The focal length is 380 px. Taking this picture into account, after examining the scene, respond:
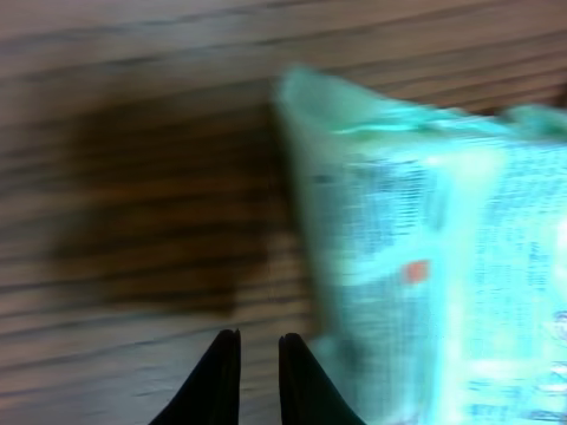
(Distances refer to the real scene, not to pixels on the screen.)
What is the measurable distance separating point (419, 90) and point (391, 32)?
0.058 feet

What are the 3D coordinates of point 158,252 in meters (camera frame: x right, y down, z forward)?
(-0.032, 0.010, 0.098)

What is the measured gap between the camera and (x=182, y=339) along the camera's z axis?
0.348ft

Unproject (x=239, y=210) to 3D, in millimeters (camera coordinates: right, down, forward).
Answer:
(-12, 0, 102)

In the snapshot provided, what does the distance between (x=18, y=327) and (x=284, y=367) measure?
0.227 ft

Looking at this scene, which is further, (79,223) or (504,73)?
(504,73)

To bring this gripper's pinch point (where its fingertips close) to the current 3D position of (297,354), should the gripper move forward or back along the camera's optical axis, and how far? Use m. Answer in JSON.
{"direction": "back", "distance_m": 0.017}

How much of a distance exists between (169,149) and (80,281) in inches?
1.60

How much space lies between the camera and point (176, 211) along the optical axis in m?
0.097

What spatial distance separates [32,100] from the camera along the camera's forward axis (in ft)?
0.269

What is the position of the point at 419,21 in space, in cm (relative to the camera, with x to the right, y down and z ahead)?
(3.6, -5.1, 10.3)

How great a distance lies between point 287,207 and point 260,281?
23 millimetres

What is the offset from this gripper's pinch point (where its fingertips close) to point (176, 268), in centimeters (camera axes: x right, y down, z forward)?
(-2.3, -2.0, 0.6)

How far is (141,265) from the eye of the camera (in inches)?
3.85

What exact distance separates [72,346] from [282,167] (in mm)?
73

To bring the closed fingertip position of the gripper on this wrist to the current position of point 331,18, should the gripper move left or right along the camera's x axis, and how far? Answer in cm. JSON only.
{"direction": "right", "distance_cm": 1.7}

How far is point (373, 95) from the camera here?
0.102 meters

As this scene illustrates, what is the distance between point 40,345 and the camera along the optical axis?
0.095 m

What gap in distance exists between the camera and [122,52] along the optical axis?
0.085m

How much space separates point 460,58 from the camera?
0.109 metres

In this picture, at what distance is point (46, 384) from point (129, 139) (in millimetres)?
69

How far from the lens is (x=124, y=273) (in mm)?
97

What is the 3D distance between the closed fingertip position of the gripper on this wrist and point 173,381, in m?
0.033
